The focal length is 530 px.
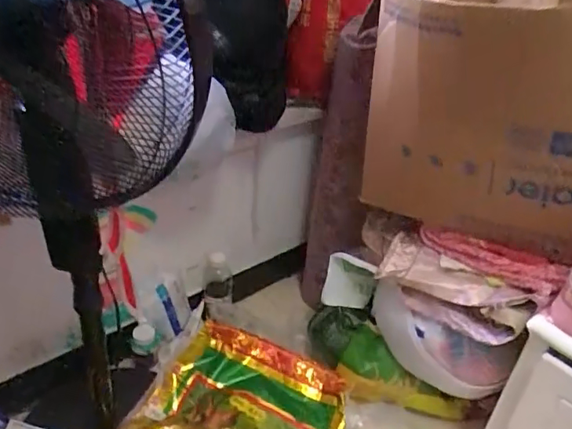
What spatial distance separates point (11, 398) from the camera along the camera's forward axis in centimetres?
112.2

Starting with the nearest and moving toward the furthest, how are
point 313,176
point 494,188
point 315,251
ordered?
point 494,188, point 313,176, point 315,251

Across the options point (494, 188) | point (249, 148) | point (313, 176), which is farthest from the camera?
point (313, 176)

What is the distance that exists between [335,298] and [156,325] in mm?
470

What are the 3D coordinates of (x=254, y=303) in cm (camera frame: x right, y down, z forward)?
(-8.8, 25.0, 149.9)

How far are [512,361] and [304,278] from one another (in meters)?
0.736

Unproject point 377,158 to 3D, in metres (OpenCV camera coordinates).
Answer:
(0.199, -0.121, 1.155)

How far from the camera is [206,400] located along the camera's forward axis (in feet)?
3.819

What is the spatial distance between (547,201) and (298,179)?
0.639 m

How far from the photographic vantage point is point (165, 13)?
0.459 m

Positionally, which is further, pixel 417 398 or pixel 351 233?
pixel 351 233

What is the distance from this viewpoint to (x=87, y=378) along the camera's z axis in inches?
44.63

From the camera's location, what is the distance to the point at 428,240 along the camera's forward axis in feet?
3.620

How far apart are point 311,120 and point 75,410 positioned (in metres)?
0.831

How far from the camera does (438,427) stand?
4.060 ft

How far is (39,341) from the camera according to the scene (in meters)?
1.106

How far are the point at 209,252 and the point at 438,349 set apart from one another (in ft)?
2.039

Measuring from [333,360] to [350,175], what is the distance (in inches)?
18.00

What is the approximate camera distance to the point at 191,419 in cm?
114.1

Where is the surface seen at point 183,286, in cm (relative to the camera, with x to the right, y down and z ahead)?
(-26.8, 19.0, 140.9)

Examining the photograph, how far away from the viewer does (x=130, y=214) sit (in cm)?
110.9

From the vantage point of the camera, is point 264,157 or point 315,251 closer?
point 264,157

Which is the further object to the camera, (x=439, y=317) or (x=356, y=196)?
(x=356, y=196)
